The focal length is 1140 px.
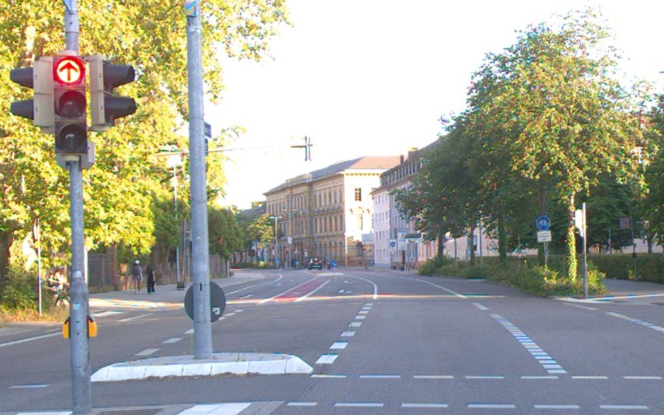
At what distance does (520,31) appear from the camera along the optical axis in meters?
49.6

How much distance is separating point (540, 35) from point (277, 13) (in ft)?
47.8

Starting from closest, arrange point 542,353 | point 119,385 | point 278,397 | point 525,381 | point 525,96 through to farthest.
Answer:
point 278,397
point 525,381
point 119,385
point 542,353
point 525,96

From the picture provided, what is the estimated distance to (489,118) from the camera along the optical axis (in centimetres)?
4232

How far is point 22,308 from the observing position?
37.6 metres

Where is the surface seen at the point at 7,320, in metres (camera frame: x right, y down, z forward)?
(-8.87, 2.96, 32.47)

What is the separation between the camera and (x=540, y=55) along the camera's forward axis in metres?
43.5

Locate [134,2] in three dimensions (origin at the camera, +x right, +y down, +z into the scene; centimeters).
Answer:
(-662, -662, 3995)

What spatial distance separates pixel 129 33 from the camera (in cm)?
3947

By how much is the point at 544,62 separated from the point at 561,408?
1283 inches

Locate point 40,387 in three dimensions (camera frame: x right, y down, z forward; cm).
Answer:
(-379, 225, 1538)

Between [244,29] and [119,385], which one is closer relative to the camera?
[119,385]

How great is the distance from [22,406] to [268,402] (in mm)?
3093

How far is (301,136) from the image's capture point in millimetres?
42038

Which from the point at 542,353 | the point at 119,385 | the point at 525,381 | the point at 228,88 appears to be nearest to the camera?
the point at 525,381

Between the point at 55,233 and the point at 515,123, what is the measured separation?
712 inches

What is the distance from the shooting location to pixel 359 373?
15.5 metres

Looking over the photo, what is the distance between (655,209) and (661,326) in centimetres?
3284

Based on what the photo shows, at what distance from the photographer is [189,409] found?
11.8 m

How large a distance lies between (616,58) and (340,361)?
30.2 meters

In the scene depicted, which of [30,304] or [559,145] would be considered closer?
[30,304]

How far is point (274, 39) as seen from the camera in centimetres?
4295

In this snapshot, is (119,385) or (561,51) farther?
(561,51)
